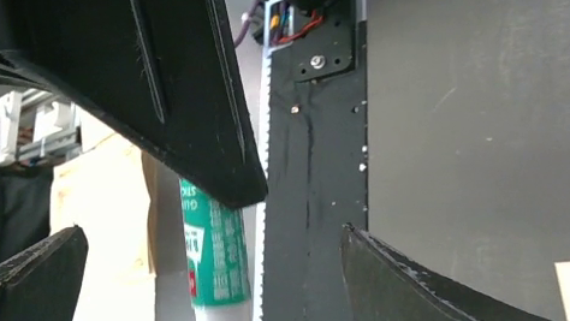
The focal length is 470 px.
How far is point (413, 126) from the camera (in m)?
0.404
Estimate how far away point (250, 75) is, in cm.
54.9
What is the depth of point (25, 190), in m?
0.955
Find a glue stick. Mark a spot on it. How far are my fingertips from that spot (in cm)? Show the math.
Where the fingertips would meet: pixel (213, 237), depth ≈ 14.9 cm
Glue stick: pixel (218, 265), depth ≈ 14.1 cm
Forward = object depth − fingertip depth = 14.1 − 14.9 = -0.8 cm
Right of the fingertips ≈ 0.2 cm
Down from the fingertips ≈ 0.7 cm
Total distance = √(forward² + right² + down²) = √((-0.8)² + 0.2² + 0.7²) = 1.1 cm
